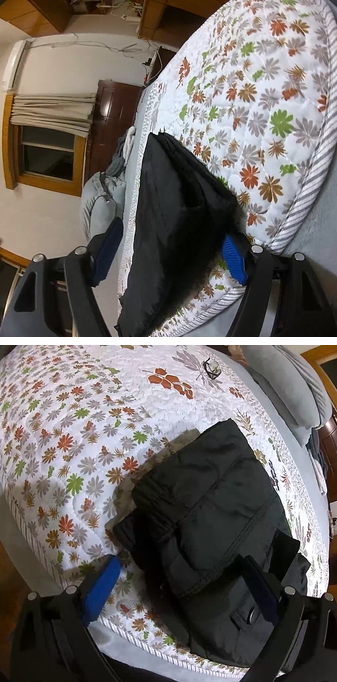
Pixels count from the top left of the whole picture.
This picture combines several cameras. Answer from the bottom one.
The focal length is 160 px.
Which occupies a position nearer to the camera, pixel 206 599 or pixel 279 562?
pixel 206 599

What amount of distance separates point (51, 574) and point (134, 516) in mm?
84

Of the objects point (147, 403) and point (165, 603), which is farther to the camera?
point (147, 403)

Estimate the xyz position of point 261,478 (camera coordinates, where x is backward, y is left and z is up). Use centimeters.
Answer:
(-14.4, -9.7, 3.7)

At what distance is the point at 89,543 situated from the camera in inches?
4.17

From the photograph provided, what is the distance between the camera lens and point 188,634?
10.7 centimetres

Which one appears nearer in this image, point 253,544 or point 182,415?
point 253,544

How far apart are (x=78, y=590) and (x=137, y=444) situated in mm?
123

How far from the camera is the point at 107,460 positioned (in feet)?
0.382

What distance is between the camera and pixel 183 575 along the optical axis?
0.088m

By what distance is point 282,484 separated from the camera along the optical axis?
0.383 metres

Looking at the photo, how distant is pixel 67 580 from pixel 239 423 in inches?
15.38

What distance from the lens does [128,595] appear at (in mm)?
116

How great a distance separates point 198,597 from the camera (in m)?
0.091

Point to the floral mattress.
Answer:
(63, 448)

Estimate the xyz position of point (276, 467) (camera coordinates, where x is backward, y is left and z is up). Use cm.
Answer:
(-37.3, -31.0, 13.6)

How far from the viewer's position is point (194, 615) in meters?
0.091

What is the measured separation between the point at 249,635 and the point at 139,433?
0.765ft
